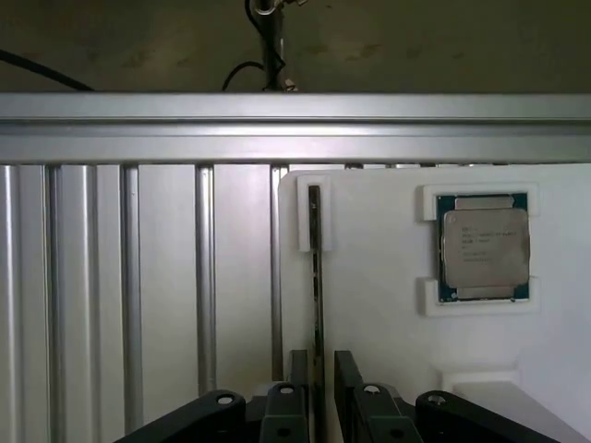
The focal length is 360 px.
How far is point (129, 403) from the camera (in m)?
0.193
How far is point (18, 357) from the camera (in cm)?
18.9
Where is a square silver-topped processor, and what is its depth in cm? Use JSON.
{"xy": [485, 242], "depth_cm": 17.3}
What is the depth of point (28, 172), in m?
0.188
